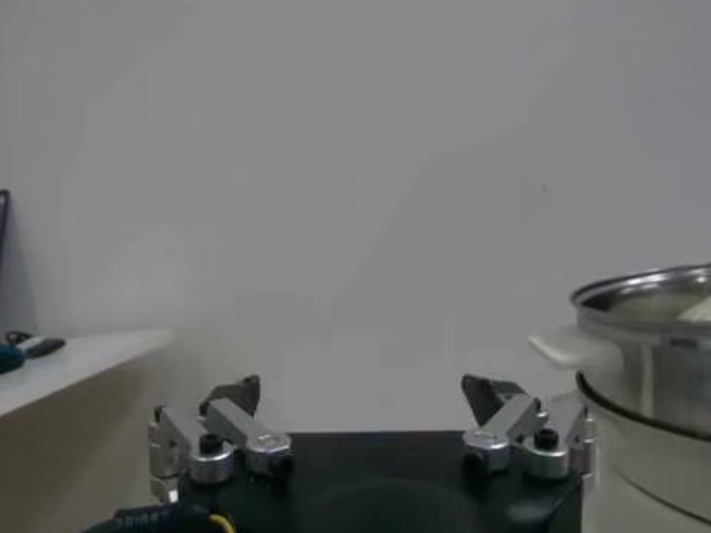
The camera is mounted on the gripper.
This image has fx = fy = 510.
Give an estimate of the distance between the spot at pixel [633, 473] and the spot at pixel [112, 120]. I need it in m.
0.714 m
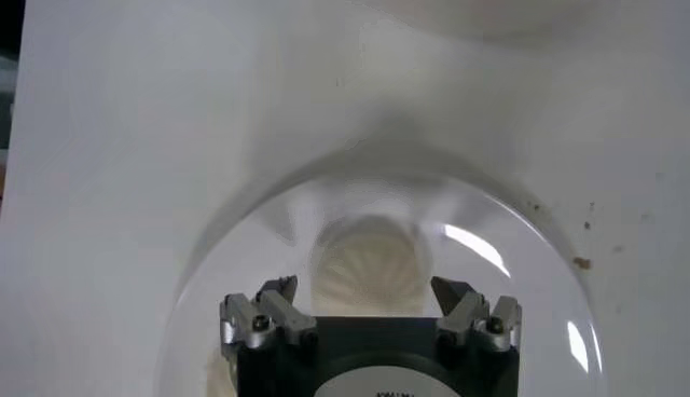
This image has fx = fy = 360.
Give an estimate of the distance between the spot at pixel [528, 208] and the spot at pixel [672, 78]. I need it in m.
0.159 m
